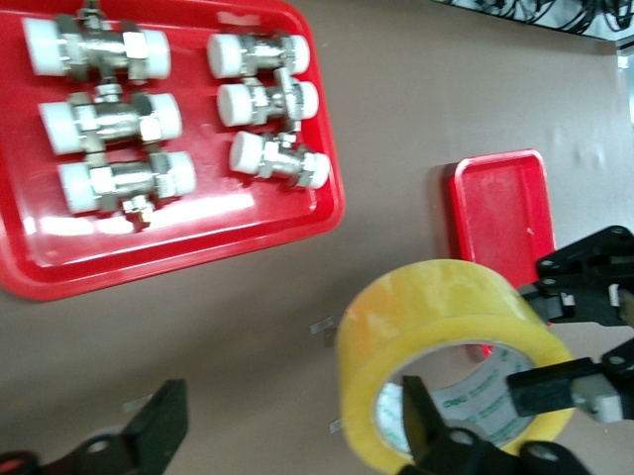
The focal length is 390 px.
<question>Please state the horizontal and vertical adjustment that aligns the gripper's axis with the tray at pixel column 57, row 254. Answer in cm. Reply in plain English.</question>
<answer>To point right at the tray at pixel column 57, row 254, I need to shift 21.9cm left and 3.6cm up.</answer>
<question>Please state the horizontal and vertical adjustment that aligns the gripper's axis with the tape at pixel column 432, row 306. Answer in cm. Reply in plain English.</question>
<answer>To point right at the tape at pixel column 432, row 306, I need to shift 7.9cm right and 1.7cm up.</answer>
<question>Question for the scene: gripper goes 10cm ahead in its facing direction — is the tray at pixel column 57, row 254 still beyond it?</question>
<answer>yes</answer>
<question>Along the approach direction, how far is the tape at pixel column 432, row 306 past the fingertips in cm? Reply in plain English.</question>
<answer>Along the tool axis, the tape at pixel column 432, row 306 sits beyond the tool tip by 7.2cm.</answer>
